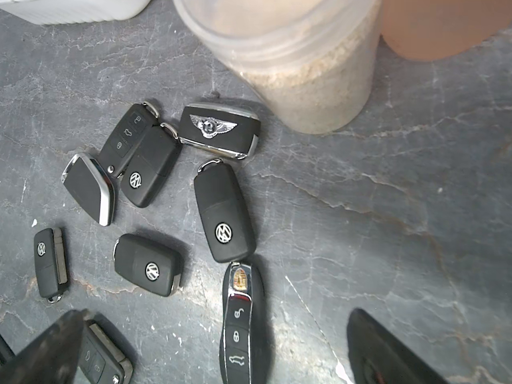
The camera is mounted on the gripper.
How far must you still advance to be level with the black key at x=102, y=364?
6.8 centimeters

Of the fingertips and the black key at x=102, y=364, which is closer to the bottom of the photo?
the black key at x=102, y=364

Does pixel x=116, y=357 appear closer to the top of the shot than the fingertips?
no

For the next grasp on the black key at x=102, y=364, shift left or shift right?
left

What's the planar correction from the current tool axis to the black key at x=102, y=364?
9.6 centimeters left, 15.3 centimeters down

